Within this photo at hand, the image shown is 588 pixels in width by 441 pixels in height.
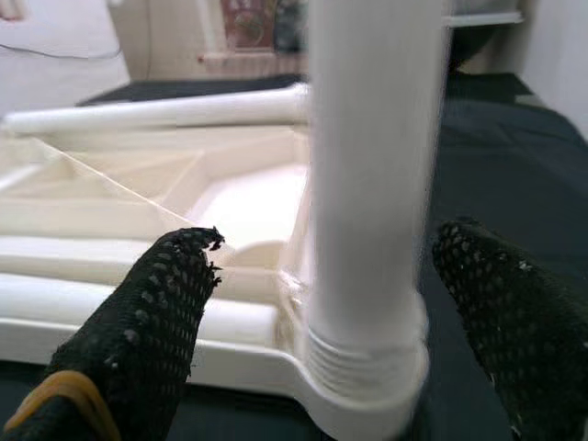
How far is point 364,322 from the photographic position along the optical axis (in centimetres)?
12.6

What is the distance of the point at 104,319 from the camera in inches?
2.42

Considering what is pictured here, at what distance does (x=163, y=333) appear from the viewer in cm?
6.7

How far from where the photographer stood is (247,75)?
3.286ft

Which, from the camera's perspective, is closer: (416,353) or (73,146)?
(416,353)

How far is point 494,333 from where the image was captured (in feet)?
0.240

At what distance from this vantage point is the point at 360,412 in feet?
0.460

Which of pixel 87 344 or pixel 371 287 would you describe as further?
pixel 371 287

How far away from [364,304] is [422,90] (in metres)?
0.068

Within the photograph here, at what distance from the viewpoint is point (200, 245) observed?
0.088m

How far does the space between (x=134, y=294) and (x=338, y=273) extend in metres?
0.069

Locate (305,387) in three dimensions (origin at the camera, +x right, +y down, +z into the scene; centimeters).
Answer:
(0.4, 6.9, 15.1)

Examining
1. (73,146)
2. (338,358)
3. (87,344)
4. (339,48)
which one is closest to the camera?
(87,344)

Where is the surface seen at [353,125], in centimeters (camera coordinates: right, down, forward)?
(1.5, -2.4, 9.6)

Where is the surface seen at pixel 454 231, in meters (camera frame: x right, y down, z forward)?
(0.039, 0.003, 0.092)

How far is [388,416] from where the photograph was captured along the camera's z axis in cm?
14.2

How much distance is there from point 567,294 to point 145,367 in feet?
0.244

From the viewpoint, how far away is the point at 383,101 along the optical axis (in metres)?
0.092

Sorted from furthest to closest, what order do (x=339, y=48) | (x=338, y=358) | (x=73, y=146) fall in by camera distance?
(x=73, y=146), (x=338, y=358), (x=339, y=48)

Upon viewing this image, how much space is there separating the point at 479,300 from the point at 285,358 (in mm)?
99

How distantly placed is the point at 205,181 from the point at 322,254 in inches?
9.72

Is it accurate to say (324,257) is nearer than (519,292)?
No

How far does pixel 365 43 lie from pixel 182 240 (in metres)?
0.062
